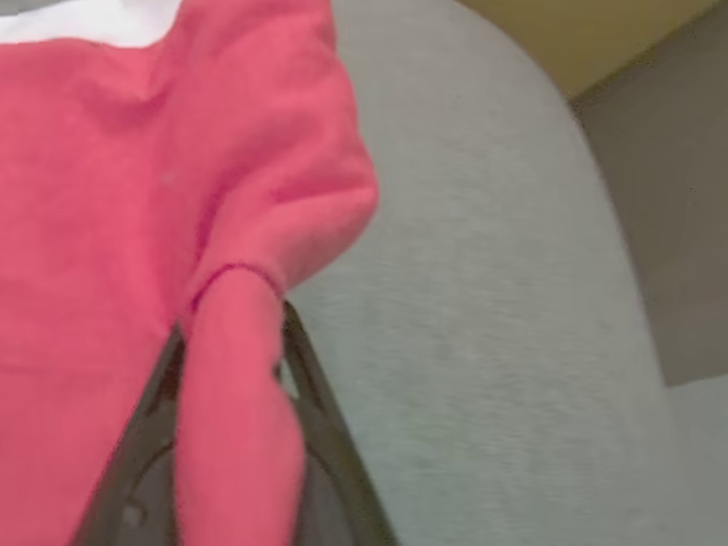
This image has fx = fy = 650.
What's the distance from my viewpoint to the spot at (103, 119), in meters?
Approximately 0.188m.
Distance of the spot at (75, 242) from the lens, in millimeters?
Its depth is about 174mm.
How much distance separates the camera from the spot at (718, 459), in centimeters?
Roughly 69.8cm from the viewpoint.
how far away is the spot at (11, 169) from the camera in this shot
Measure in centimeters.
The depth is 17.3cm.
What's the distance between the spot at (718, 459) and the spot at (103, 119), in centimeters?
Roughly 69.6cm in a straight line.
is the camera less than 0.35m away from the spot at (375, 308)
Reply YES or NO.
YES
